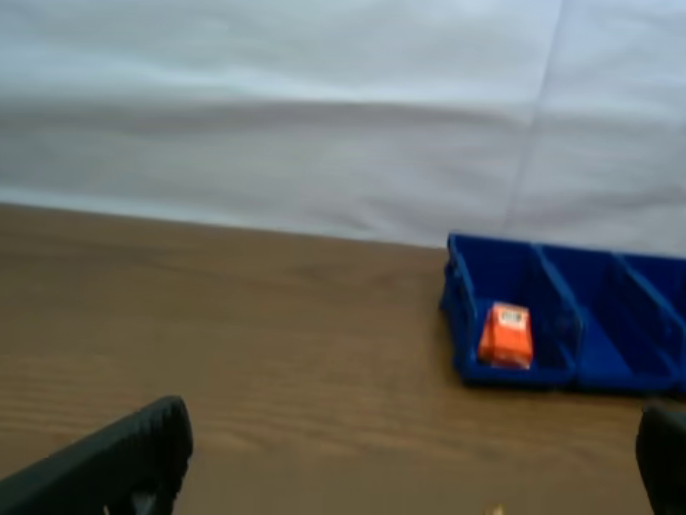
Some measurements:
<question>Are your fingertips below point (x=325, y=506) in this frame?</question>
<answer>No.</answer>
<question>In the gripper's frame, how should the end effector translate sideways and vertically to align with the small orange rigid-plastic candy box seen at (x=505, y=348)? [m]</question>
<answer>To center the small orange rigid-plastic candy box seen at (x=505, y=348) on the tool axis, the gripper moves 0.070 m to the right and 0.174 m down.</answer>
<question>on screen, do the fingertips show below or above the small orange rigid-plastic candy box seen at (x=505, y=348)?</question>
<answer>The fingertips appear below the small orange rigid-plastic candy box seen at (x=505, y=348) in the photo.</answer>
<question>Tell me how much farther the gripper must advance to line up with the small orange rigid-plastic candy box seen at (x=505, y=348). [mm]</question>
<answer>To be level with the small orange rigid-plastic candy box seen at (x=505, y=348), the gripper must still advance 258 mm.</answer>
